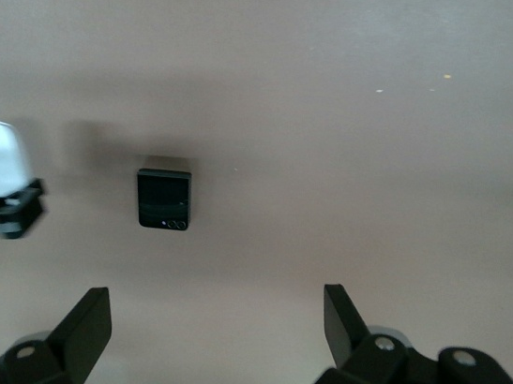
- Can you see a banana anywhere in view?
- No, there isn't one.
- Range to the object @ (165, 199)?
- Looks like 48.8 centimeters.
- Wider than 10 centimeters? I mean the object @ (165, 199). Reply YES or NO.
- NO.
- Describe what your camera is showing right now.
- I see a plain, pale greyish surface with a small, dark, boxy object on it. A blurry white and black object is partly in view at the left edge. The dark jaws of my gripper show at the bottom, and there are a few tiny specks toward the upper right.
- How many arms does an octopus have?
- An octopus has eight arms.
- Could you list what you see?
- Small black boxy object, blurry white-and-black object, pale surface, tiny specks, gripper jaws
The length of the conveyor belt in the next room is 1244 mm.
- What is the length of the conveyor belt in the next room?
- 1244 mm
